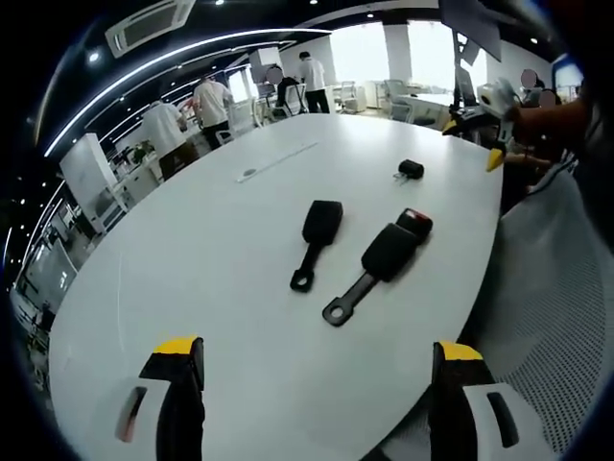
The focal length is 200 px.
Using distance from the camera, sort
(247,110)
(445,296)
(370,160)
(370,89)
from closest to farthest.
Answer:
(445,296) < (370,160) < (247,110) < (370,89)

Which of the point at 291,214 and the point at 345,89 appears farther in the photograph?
the point at 345,89

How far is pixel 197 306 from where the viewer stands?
259mm

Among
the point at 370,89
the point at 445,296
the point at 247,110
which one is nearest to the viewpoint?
the point at 445,296

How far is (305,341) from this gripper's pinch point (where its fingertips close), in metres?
0.11

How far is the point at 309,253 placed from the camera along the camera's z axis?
284 mm

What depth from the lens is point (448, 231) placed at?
0.912 feet

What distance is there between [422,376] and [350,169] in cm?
42.5

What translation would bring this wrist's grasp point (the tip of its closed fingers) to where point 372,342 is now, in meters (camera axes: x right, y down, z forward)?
(0.059, 0.050, 0.081)

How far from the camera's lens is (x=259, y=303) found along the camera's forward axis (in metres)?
0.25

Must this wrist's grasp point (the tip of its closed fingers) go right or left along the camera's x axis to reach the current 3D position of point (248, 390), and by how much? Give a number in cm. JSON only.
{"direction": "left", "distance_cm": 7.8}

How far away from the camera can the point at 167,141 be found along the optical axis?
1.52 metres

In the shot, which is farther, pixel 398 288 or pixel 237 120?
pixel 237 120

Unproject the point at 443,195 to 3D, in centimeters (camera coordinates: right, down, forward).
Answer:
(25.7, -9.5, 33.9)

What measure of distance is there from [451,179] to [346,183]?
0.826ft

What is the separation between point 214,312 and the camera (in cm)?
25.1

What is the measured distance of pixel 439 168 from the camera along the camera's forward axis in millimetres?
408

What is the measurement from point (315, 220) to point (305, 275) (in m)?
0.09

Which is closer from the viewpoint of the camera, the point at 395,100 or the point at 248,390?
the point at 248,390

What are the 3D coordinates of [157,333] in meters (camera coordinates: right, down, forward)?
(-0.257, 0.148, 0.231)

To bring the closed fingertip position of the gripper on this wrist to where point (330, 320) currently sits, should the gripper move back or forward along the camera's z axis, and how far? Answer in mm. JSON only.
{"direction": "forward", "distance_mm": 103}

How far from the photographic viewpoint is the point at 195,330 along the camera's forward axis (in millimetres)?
233

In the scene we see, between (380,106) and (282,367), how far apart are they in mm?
4872

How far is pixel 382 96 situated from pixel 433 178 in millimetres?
4439

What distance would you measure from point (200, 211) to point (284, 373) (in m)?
0.42

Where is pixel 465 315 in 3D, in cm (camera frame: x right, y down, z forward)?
(18.6, 9.0, 18.8)

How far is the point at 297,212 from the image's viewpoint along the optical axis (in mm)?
366
